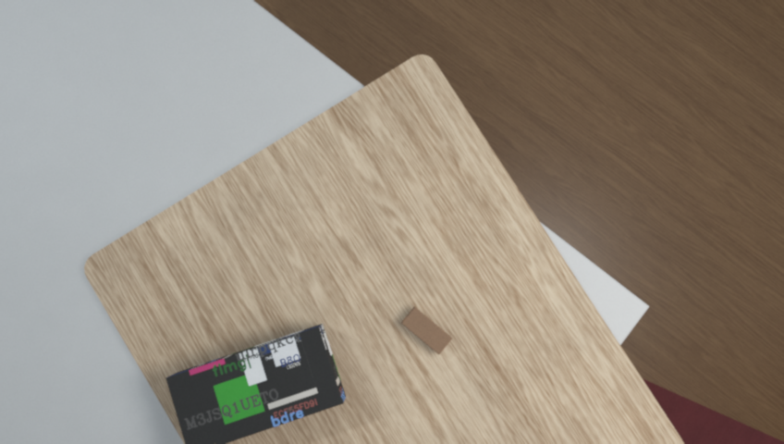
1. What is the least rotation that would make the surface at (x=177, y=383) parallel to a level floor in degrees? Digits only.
0
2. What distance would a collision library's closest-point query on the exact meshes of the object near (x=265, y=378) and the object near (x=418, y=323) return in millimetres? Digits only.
79
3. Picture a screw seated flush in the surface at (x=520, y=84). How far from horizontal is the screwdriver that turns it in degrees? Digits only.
90
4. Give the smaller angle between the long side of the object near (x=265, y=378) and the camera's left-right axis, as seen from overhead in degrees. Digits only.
18
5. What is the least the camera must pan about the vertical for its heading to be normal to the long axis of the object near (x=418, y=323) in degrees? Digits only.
40
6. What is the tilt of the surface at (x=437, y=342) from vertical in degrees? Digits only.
90
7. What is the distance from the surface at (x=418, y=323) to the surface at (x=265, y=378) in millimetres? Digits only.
163
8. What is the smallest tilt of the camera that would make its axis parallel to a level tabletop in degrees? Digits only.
86
